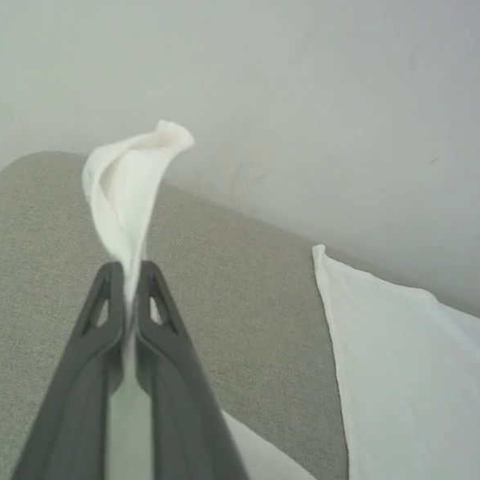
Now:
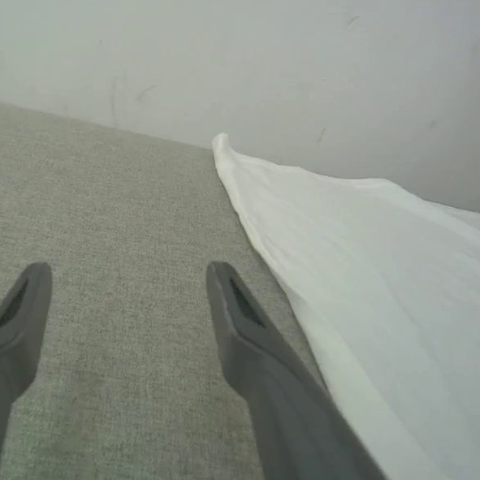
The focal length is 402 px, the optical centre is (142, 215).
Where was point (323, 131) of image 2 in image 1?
[391, 226]
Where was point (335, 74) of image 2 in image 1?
[410, 192]
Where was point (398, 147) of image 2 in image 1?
[447, 247]
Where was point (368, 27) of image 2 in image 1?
[444, 167]
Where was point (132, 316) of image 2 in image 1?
[275, 382]
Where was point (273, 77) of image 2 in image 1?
[362, 185]
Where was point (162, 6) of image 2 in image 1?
[292, 128]
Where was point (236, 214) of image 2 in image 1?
[328, 318]
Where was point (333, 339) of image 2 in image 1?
[372, 412]
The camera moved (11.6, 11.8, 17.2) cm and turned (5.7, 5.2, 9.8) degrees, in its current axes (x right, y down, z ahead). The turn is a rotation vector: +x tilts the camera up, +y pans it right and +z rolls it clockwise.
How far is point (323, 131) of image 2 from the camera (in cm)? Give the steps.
Match in image 1: (391, 226)
Lens distortion: small
Corrected for the turn = (391, 226) rotated by (-5.7, -5.2, -9.8) degrees = (345, 227)
Shift in y = 227 - 131 = 96 px
Pixels from centre = 227 - 215 = 12 px
Depth = (focal length * move down - pixels from centre * move ahead) / shift = (402 * 11.8 - 12 * 17.2) / 96 = (4743.6 - 206.4) / 96 = 4537.2 / 96 = 47.3 cm
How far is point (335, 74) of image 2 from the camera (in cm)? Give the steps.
Match in image 1: (410, 192)
Lens distortion: small
Corrected for the turn = (410, 192) rotated by (-5.7, -5.2, -9.8) degrees = (355, 192)
Shift in y = 192 - 74 = 118 px
Pixels from centre = 192 - 215 = -23 px
Depth = (focal length * move down - pixels from centre * move ahead) / shift = (402 * 11.8 - (-23) * 17.2) / 118 = (4743.6 - (-395.6)) / 118 = 5139.2 / 118 = 43.6 cm
